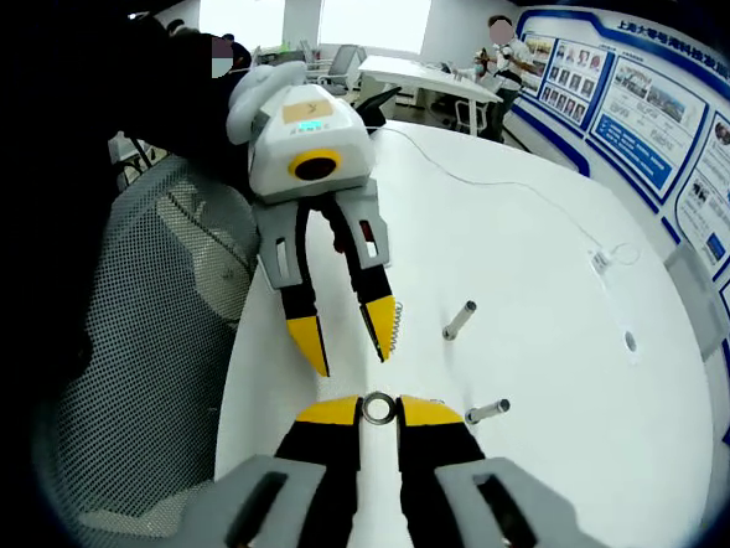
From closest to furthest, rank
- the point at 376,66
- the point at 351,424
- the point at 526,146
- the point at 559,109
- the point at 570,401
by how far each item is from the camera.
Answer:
the point at 351,424
the point at 570,401
the point at 376,66
the point at 559,109
the point at 526,146

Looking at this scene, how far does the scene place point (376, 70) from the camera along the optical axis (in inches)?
61.41

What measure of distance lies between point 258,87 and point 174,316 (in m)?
0.216

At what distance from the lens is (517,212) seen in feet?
1.426

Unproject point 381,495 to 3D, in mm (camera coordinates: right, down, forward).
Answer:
(10, 186, 162)

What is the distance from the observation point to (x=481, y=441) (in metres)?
0.193

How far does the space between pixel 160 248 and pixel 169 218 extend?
34 millimetres

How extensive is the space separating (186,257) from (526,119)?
412.2 centimetres

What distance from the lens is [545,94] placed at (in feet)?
7.161

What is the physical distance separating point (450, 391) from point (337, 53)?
294.7 centimetres

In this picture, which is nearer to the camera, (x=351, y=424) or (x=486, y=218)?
(x=351, y=424)

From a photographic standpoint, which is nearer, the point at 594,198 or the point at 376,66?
the point at 594,198

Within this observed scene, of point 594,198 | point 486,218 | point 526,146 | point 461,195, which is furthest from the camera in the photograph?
point 526,146

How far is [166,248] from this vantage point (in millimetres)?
210

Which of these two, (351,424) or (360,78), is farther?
(360,78)

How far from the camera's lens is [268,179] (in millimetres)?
130

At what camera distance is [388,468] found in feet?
0.587

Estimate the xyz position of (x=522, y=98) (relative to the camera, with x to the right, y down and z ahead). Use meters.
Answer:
(2.281, -2.625, 2.713)

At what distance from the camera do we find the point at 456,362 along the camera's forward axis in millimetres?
246

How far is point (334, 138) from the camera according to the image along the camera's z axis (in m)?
0.114

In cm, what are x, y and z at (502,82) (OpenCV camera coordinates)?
(123.2, -177.9, 168.5)

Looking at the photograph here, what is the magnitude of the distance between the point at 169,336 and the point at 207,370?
0.060 meters

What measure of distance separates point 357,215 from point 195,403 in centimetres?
23.9
